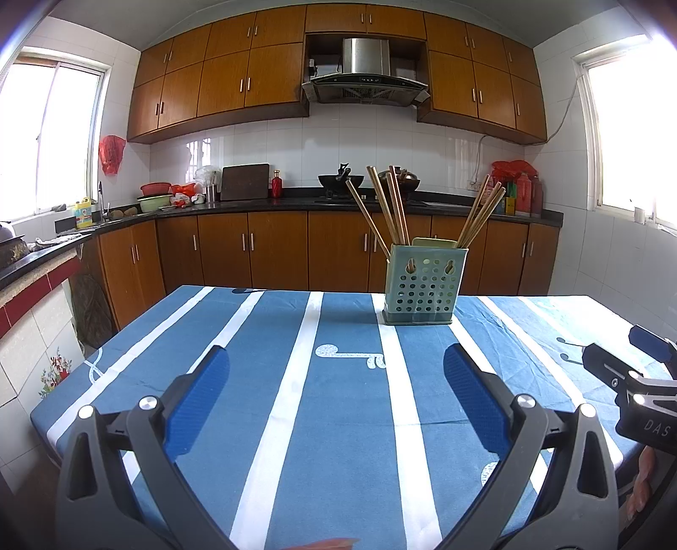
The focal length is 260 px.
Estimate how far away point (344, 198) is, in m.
1.697
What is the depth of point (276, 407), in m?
0.257
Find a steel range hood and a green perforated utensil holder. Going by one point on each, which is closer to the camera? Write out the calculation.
Steel range hood: at (365, 81), depth ≈ 134.0 cm
Green perforated utensil holder: at (424, 273), depth ≈ 41.0 cm
Compare the depths: 41.0 < 134.0
Closer to the camera: green perforated utensil holder
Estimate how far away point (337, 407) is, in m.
0.261
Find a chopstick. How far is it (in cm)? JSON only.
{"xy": [393, 235], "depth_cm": 39.0}
